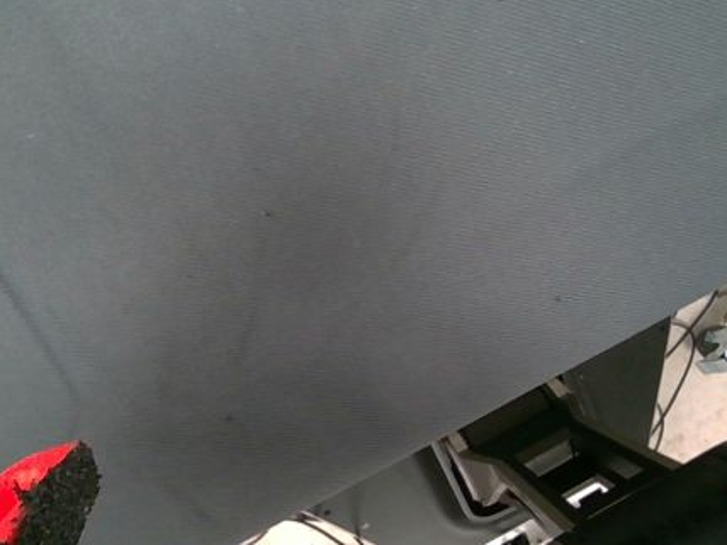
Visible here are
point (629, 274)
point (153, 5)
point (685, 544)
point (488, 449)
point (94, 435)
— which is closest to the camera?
point (153, 5)

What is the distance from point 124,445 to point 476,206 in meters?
0.122

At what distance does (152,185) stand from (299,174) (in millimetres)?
38

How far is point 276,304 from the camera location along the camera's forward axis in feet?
0.612

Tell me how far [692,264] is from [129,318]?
0.174 metres

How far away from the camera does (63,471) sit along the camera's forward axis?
8.7 centimetres

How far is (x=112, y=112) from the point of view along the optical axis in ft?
0.543

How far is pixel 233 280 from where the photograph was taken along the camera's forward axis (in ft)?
0.598

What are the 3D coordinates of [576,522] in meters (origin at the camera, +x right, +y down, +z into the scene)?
(0.178, 0.209, 0.536)

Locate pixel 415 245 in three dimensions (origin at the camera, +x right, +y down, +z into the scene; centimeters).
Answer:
(1.5, -0.8, 19.2)

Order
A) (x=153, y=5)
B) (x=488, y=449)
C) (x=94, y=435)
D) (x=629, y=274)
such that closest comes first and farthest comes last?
(x=153, y=5) < (x=94, y=435) < (x=629, y=274) < (x=488, y=449)

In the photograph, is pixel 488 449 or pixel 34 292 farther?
pixel 488 449

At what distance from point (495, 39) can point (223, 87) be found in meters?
0.074

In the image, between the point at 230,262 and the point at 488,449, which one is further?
the point at 488,449

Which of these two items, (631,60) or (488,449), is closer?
(631,60)

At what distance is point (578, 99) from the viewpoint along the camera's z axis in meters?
0.192

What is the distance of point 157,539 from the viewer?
0.638ft

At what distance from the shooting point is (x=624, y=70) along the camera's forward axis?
19.4 centimetres

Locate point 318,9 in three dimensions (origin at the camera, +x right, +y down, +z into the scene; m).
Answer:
(-0.011, -0.066, 0.171)

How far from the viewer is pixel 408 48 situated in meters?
0.178

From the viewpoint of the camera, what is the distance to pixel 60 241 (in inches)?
6.68

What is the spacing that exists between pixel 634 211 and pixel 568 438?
2.040ft

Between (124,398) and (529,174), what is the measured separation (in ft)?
0.432
